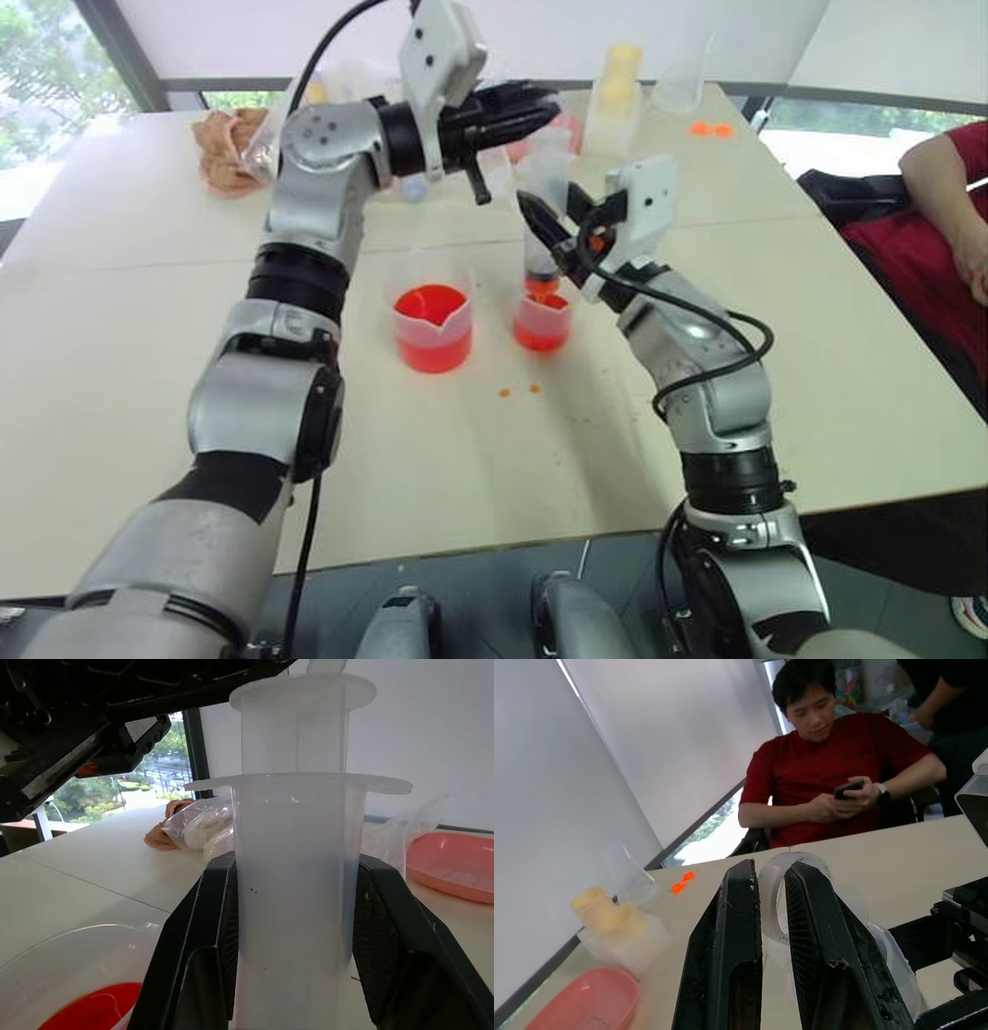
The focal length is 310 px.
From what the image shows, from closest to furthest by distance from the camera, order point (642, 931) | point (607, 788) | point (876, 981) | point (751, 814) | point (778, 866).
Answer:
point (876, 981), point (778, 866), point (642, 931), point (607, 788), point (751, 814)

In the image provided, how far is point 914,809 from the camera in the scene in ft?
2.866

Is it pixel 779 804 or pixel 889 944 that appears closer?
pixel 889 944

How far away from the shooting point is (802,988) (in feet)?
0.232

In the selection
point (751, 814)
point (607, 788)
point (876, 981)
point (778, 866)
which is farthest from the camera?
point (751, 814)

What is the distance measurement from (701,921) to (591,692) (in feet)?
3.268

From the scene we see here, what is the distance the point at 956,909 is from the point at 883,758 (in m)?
0.927

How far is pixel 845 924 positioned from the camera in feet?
0.222

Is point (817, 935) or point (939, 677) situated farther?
point (939, 677)

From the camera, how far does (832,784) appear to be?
0.947 m

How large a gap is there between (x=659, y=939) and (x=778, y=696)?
2.582ft

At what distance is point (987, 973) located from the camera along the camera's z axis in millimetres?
127

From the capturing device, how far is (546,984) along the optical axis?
0.497m

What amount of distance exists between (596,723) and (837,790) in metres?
0.699

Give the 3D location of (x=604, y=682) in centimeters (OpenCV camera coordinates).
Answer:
(-40.8, -48.8, 88.9)

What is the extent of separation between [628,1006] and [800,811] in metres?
0.721

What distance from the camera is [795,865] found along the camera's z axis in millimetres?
90

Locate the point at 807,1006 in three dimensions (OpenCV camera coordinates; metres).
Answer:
(0.015, 0.036, 0.068)

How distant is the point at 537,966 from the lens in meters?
0.615

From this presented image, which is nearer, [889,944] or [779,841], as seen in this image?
[889,944]

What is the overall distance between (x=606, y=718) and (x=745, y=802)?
501 millimetres

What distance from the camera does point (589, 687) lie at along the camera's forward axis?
2.781ft

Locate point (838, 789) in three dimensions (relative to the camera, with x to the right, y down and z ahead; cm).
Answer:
(25.6, -15.2, 80.2)
